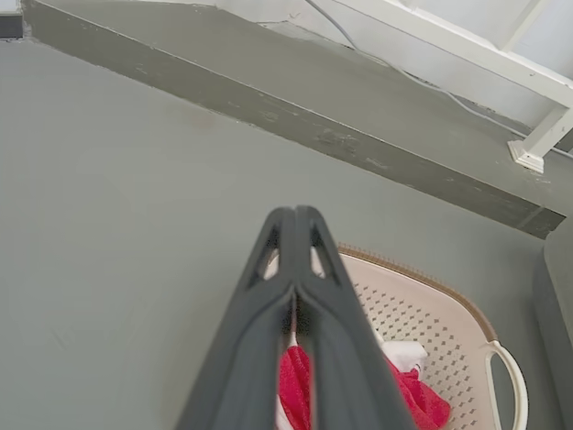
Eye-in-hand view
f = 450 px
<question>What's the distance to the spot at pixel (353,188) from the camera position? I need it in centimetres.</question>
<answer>The depth is 81.0 centimetres.</answer>
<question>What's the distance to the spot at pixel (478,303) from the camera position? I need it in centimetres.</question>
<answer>The depth is 73.6 centimetres.</answer>
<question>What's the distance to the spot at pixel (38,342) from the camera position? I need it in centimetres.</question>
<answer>The depth is 46.7 centimetres.</answer>
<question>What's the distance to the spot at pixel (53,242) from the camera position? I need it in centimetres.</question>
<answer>The depth is 54.2 centimetres.</answer>
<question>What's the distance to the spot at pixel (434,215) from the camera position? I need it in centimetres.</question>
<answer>The depth is 84.4 centimetres.</answer>
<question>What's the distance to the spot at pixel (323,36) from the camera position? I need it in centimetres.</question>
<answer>The depth is 101.1 centimetres.</answer>
